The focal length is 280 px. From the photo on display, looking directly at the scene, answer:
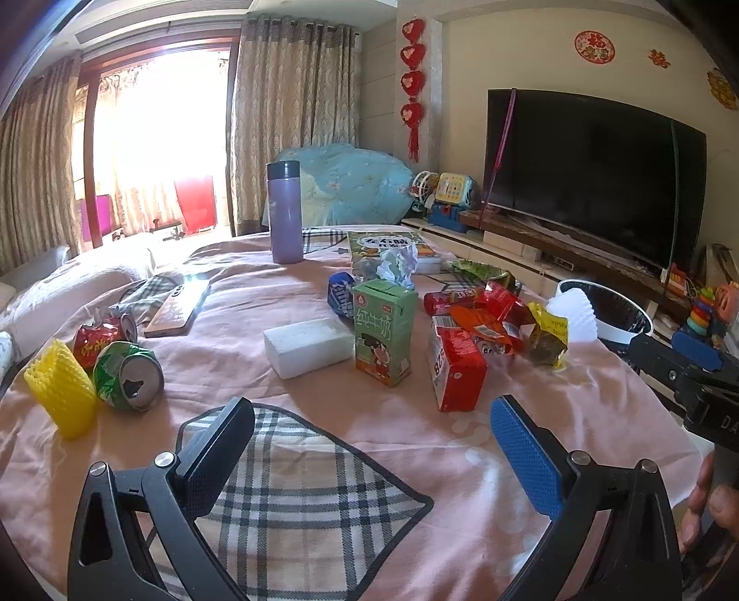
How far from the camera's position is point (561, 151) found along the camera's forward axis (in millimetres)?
1023

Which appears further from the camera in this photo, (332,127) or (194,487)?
(332,127)

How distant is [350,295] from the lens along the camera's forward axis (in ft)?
1.249

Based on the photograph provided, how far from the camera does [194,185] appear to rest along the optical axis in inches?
104.12

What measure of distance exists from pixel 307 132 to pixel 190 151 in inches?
59.76

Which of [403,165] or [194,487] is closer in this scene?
[194,487]

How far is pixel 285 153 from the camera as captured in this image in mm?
2011

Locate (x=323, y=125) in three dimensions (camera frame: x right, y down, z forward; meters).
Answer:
(-0.457, -1.745, 2.157)

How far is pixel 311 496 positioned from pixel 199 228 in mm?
3693

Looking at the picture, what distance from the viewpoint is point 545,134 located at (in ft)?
3.432

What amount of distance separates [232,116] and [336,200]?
130.2 cm

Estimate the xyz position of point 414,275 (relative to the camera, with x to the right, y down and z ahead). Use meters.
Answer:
(0.079, -0.079, 0.546)

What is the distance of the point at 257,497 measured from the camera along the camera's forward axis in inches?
6.89

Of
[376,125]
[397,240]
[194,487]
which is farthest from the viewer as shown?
[376,125]

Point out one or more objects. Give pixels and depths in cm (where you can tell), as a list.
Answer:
- yellow wrapper (547, 336): 29.0 cm
- crushed red can (99, 340)
- phone (178, 308): 41.1 cm
- white foam block (307, 346): 29.0 cm
- blue wrapper (339, 293): 38.9 cm
- red carton (454, 370): 23.8 cm

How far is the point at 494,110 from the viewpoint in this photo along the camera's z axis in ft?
3.852

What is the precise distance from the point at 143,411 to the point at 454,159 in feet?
6.816

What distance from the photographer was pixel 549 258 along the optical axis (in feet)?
4.103
